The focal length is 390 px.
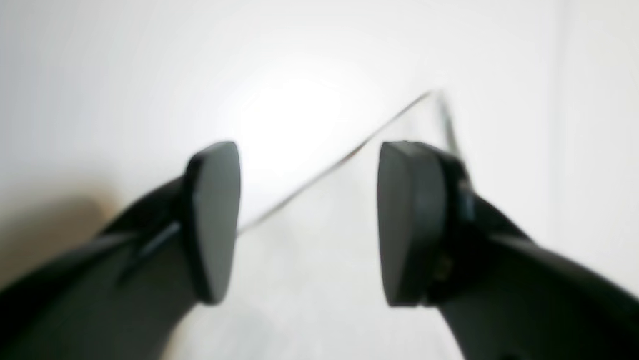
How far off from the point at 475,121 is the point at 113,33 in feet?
0.736

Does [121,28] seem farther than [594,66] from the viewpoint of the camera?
No

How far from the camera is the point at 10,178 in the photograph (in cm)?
15.9

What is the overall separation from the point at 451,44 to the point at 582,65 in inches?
5.70

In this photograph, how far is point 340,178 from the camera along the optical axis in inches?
8.72

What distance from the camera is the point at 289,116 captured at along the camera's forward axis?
8.42 inches

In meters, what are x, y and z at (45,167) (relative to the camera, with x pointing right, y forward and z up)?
(-0.118, 0.165, 0.006)

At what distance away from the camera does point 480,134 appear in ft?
0.891

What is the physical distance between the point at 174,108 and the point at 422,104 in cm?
15.0

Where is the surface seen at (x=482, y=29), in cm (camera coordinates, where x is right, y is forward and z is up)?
(11.5, 27.9, 10.6)

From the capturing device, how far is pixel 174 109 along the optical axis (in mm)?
189

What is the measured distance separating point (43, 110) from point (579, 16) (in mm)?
389

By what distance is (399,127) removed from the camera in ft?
0.790

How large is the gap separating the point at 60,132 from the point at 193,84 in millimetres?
63

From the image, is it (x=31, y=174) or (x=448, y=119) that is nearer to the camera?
(x=31, y=174)

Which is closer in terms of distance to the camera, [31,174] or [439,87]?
[31,174]

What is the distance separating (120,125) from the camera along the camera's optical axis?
179 mm

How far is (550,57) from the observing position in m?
0.311

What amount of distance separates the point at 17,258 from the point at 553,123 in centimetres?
35.2

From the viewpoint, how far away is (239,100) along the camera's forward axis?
0.203 metres

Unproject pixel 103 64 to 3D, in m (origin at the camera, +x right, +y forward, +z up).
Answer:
(-0.099, 0.177, 0.053)
